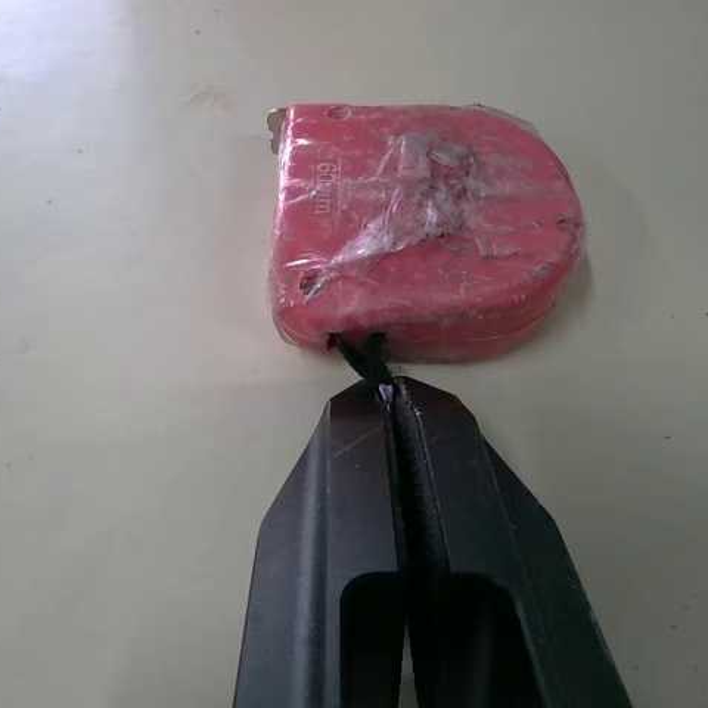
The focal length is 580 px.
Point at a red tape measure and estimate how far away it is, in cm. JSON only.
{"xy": [428, 227], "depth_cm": 10.0}
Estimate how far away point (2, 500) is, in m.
0.089
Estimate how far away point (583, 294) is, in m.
0.109
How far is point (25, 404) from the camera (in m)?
0.097
